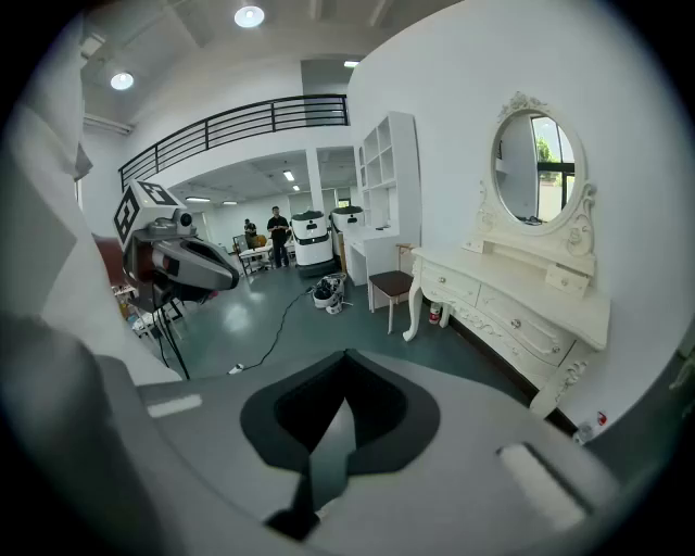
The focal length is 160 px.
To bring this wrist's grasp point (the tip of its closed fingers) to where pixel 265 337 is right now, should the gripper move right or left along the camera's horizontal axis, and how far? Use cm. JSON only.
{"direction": "left", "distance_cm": 87.5}

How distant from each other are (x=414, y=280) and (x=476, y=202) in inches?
28.32

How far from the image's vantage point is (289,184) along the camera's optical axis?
4.52 m

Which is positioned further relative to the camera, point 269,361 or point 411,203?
point 411,203

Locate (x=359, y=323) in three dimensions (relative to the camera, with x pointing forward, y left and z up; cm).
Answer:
(167.9, -13.4, -49.5)

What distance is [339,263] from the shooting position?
309.2 centimetres

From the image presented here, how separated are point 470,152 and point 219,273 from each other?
1.45 m

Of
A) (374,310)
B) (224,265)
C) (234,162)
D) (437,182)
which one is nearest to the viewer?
(224,265)

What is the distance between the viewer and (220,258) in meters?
0.17

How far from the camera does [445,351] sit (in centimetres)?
118.3

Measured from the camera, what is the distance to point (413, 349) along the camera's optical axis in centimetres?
127.7

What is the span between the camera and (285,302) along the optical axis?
2258mm

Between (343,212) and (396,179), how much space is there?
1549 mm

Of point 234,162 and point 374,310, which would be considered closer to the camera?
point 374,310

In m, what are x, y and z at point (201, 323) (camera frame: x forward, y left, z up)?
(1.900, 2.149, -0.695)

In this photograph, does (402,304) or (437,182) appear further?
(402,304)

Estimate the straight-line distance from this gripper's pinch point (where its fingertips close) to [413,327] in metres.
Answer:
1.31

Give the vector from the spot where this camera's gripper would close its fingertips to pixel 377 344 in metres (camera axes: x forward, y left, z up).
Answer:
(1.271, -0.274, -0.557)

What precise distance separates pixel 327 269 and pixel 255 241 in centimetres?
262.2

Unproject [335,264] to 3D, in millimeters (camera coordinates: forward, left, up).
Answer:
(2980, 223, 212)

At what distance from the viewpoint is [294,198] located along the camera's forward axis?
15.489 ft

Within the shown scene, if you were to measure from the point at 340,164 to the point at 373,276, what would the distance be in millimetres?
3983

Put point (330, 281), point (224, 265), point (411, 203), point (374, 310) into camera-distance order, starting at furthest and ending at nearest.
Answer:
point (330, 281)
point (374, 310)
point (411, 203)
point (224, 265)

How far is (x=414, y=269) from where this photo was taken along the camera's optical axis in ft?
3.65

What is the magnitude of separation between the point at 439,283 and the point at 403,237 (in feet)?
2.94

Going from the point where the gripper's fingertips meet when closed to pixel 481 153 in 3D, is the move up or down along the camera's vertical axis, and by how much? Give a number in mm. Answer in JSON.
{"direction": "up", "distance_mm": 840}

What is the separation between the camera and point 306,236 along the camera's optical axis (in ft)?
8.80
